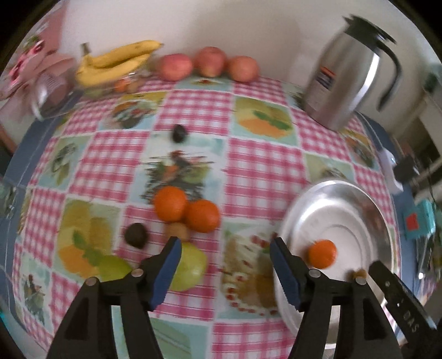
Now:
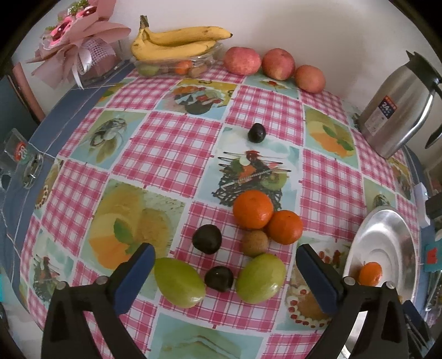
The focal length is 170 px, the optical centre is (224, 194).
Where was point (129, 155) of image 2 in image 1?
[79, 175]
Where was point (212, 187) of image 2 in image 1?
[140, 190]
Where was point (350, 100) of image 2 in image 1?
[291, 80]
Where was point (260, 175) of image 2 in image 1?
[182, 172]
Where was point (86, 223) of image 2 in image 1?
[54, 238]
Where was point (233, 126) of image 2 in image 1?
[160, 132]
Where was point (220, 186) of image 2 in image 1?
[147, 188]
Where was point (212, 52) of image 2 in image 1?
[143, 66]
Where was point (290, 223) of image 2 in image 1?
[204, 212]
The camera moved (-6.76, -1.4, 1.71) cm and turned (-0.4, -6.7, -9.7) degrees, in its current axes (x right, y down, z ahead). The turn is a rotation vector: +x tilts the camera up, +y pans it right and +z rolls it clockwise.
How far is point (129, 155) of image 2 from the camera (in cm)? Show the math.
Match in image 1: (79, 175)
Lens distortion: too large to triangulate
Estimated depth ≈ 20.5 cm
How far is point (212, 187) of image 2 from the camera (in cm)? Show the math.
Match in image 1: (140, 190)
Lens distortion: too large to triangulate
Estimated depth ≈ 19.5 cm
